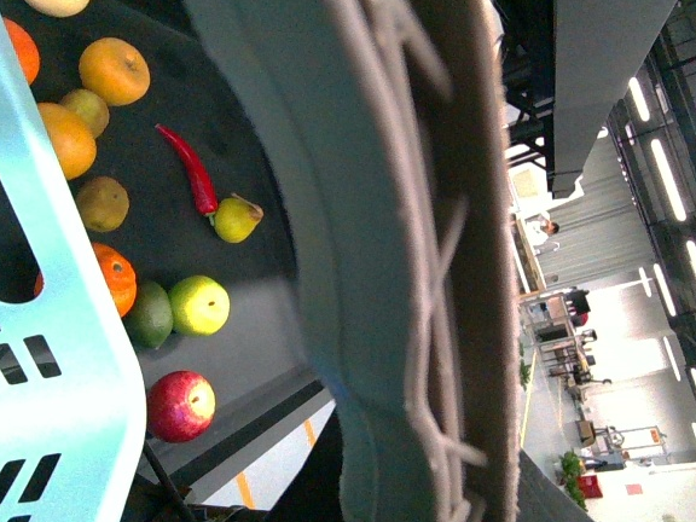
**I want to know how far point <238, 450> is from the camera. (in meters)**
0.607

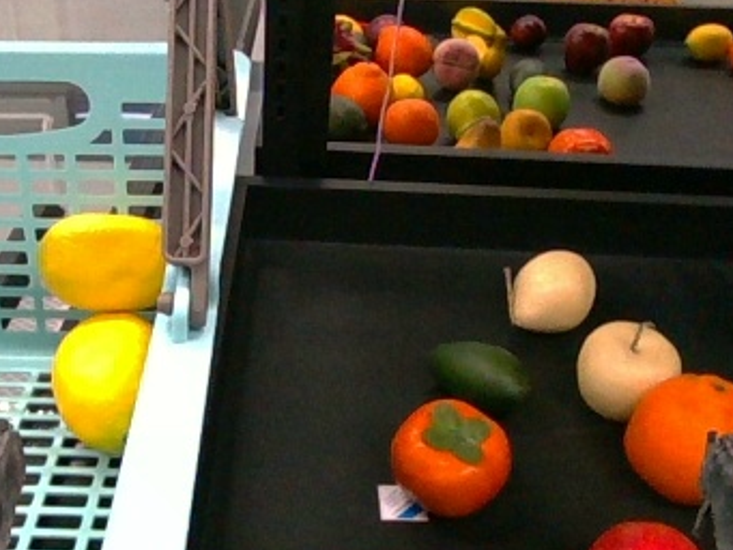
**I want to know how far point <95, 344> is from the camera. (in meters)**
0.420

